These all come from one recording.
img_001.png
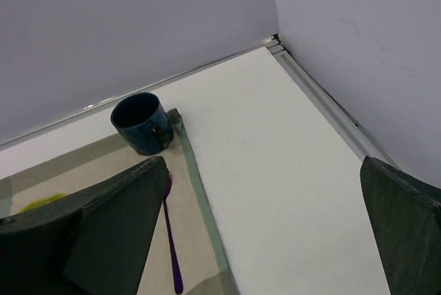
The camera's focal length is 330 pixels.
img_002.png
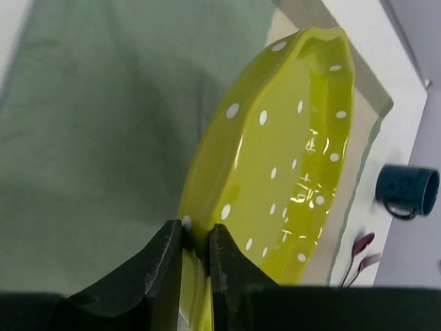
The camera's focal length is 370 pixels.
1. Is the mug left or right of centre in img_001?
left
